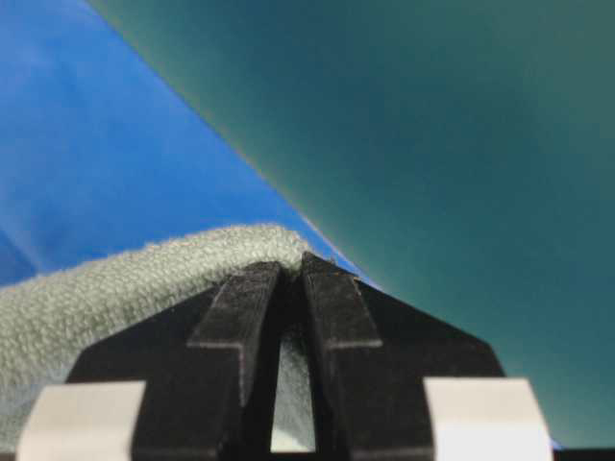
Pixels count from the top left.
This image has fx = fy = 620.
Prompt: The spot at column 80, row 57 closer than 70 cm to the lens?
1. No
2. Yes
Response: 2. Yes

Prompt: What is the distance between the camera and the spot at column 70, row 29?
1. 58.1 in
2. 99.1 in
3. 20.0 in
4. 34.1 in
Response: 3. 20.0 in

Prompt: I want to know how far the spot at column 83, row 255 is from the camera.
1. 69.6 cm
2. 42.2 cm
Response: 2. 42.2 cm

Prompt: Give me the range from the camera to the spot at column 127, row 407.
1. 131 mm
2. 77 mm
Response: 2. 77 mm

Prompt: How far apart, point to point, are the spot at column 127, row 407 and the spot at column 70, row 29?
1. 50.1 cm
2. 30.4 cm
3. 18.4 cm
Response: 1. 50.1 cm

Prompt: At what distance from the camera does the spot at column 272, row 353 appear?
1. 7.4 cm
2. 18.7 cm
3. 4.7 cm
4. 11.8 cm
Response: 4. 11.8 cm

